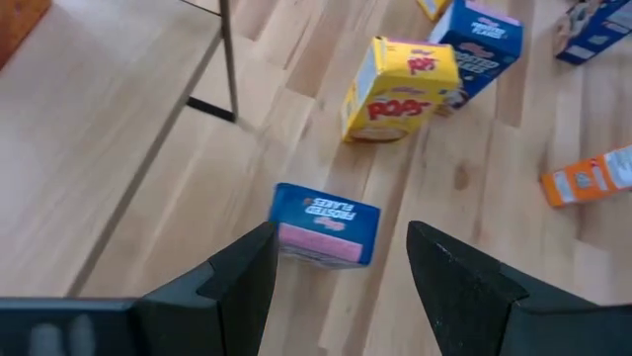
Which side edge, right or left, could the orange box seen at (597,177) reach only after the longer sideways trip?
left

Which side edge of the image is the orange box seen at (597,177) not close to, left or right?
left

